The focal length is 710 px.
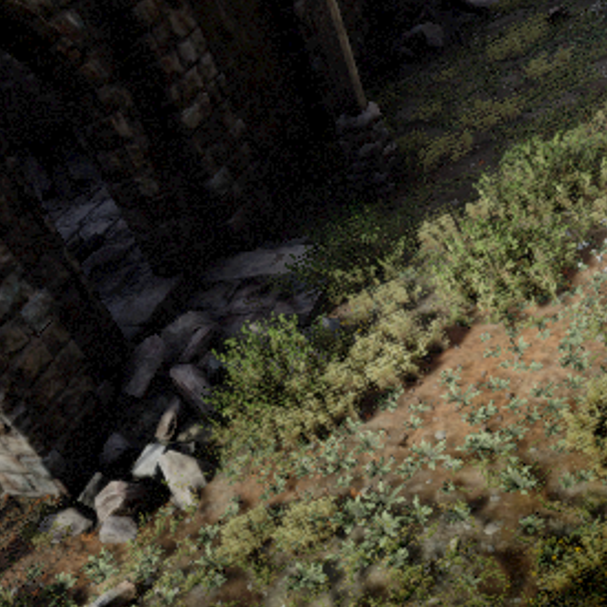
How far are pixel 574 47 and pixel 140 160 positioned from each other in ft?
27.5

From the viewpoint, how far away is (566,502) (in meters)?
5.50

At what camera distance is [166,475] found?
7464 millimetres

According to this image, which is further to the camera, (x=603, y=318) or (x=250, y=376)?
(x=250, y=376)

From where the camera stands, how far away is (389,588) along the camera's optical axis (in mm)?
5451

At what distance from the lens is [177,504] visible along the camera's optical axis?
7.31 metres

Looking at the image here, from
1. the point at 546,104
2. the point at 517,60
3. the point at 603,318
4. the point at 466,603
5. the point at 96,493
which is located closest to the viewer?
the point at 466,603

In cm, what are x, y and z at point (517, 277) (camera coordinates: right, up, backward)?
(249, 24, -837)

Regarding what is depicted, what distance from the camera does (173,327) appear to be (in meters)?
9.63

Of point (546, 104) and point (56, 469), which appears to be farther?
point (546, 104)

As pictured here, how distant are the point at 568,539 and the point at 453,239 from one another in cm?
521

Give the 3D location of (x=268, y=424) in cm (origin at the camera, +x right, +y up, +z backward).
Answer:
(-37, -132, -743)

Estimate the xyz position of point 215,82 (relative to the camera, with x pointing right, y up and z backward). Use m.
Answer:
(-1.28, 3.10, -11.44)

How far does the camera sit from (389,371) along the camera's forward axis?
752 cm

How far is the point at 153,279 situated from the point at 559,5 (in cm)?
1098

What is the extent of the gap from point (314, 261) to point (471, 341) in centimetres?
330

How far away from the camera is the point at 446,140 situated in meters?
12.5

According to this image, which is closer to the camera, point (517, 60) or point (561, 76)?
point (561, 76)

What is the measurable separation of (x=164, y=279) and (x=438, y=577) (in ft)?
23.0

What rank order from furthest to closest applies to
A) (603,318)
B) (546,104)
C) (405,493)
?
(546,104) → (603,318) → (405,493)

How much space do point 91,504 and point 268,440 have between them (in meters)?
2.12

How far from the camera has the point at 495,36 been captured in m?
16.3

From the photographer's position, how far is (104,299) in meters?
11.6
